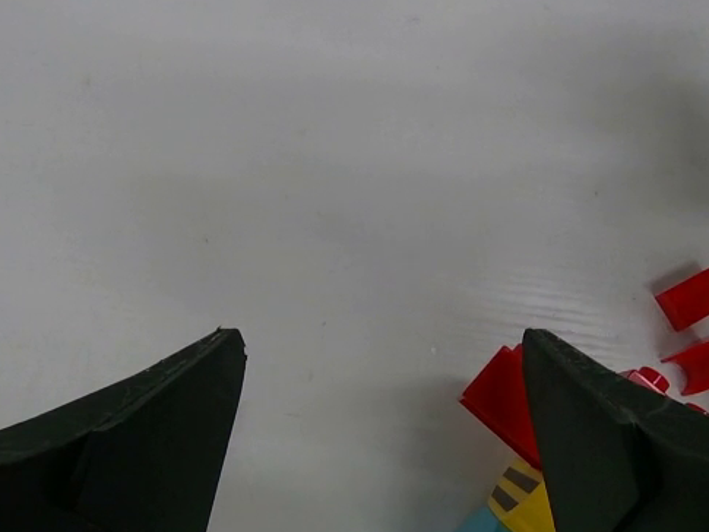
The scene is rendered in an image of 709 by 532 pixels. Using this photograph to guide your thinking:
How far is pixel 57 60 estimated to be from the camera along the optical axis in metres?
0.281

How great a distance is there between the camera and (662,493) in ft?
0.214

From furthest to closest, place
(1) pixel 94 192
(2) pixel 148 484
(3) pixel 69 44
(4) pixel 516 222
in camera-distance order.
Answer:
(3) pixel 69 44
(1) pixel 94 192
(4) pixel 516 222
(2) pixel 148 484

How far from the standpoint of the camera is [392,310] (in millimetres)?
229

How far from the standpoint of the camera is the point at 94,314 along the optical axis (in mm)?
244

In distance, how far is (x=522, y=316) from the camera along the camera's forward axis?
222 mm

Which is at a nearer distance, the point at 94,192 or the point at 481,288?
the point at 481,288

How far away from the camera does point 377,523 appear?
20.8 cm

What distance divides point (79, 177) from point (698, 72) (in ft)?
0.910

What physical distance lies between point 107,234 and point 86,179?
2.9 centimetres

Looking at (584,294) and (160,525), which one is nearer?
(160,525)

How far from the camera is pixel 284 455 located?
219 millimetres

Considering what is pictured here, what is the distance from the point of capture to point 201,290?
241 mm

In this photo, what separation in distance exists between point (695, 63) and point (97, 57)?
27.4cm

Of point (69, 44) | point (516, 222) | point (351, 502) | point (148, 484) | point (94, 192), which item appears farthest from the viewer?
point (69, 44)

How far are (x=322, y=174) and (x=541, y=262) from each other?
0.100 meters

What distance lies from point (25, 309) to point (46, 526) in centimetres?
20.2

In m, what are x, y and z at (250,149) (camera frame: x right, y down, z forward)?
(-0.045, -0.051, 0.256)

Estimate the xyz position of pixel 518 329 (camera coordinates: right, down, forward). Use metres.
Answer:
(0.065, 0.025, 0.221)

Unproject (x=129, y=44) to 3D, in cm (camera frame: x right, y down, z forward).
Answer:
(-10.5, -10.4, 27.8)

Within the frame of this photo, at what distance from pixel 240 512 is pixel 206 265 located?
3.88 inches

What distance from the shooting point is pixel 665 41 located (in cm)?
24.7

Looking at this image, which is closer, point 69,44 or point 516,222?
point 516,222
